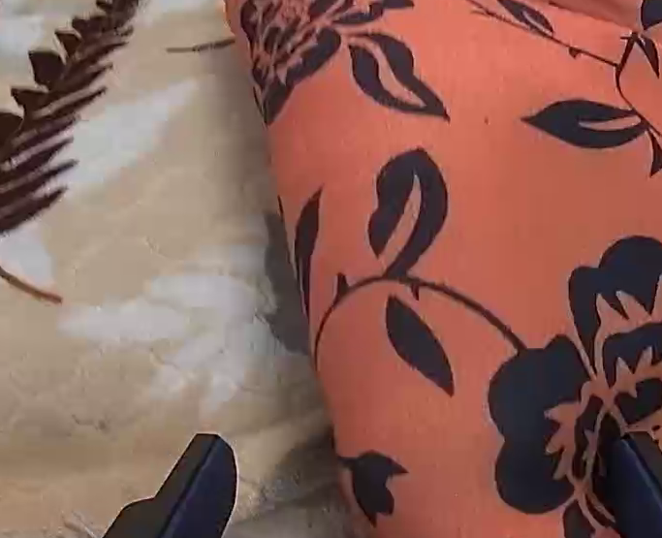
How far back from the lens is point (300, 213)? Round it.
0.14 m.
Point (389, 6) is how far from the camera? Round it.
0.16 m.
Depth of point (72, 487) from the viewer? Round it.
0.13 m.
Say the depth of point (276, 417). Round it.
0.15 m.
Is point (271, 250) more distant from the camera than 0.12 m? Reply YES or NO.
YES.
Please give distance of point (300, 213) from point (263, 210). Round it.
0.07 m.
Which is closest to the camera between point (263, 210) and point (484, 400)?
Point (484, 400).
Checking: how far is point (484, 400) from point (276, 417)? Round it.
0.07 m.
